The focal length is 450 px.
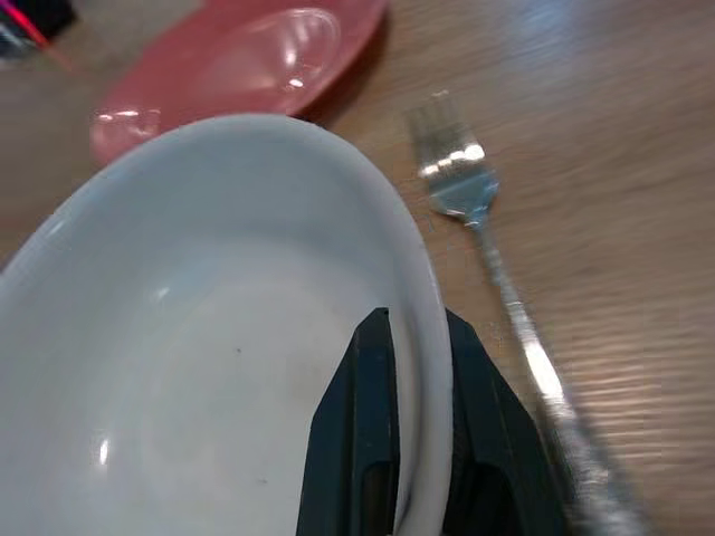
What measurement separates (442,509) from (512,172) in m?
0.126

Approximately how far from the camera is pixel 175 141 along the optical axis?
128mm

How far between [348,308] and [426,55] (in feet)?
0.521

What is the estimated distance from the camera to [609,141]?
15.3cm

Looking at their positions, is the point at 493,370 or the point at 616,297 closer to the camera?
the point at 493,370

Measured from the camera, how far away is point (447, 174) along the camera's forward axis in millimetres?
172

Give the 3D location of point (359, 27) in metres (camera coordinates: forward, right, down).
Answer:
(0.231, 0.001, -0.118)

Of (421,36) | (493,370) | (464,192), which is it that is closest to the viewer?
(493,370)

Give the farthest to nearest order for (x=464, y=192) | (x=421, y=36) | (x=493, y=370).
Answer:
1. (x=421, y=36)
2. (x=464, y=192)
3. (x=493, y=370)

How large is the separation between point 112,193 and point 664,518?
0.529 ft

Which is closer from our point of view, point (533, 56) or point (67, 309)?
point (67, 309)

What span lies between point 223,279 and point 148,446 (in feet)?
0.177

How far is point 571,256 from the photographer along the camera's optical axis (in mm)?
136

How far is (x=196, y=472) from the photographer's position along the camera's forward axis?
4.95 inches

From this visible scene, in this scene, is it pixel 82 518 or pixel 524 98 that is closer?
pixel 82 518

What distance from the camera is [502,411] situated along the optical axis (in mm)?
71

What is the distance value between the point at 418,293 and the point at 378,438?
0.082ft

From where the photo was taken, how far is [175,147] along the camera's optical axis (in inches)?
5.10

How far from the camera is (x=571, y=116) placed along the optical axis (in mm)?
165

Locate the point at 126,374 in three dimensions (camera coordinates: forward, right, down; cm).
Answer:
(14.3, -7.2, 3.6)

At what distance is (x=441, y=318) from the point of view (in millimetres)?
75

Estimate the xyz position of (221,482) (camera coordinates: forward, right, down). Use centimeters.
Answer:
(12.1, -3.6, 6.0)
